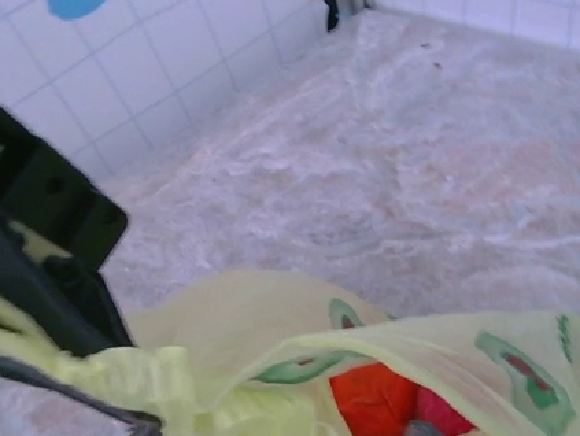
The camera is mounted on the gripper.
Range to the orange-red fruit @ (377, 399)?
Answer: The picture puts the orange-red fruit @ (377, 399) at a depth of 0.321 m.
Range to the point at (468, 355)?
Answer: The picture puts the point at (468, 355) at a depth of 0.175 m.
Range to the point at (0, 111)?
Answer: The picture puts the point at (0, 111) at a depth of 0.169 m.
Range to the point at (167, 154)?
Answer: The picture puts the point at (167, 154) at a depth of 0.692 m.
Range to the point at (34, 273)?
Answer: The picture puts the point at (34, 273) at a depth of 0.138 m.
Range to the point at (183, 70)?
Answer: The picture puts the point at (183, 70) at a depth of 0.753 m.
How do the point at (36, 280) and the point at (566, 191) compare, which is closer to the camera?
Answer: In this photo, of the point at (36, 280) and the point at (566, 191), the one closer to the camera is the point at (36, 280).
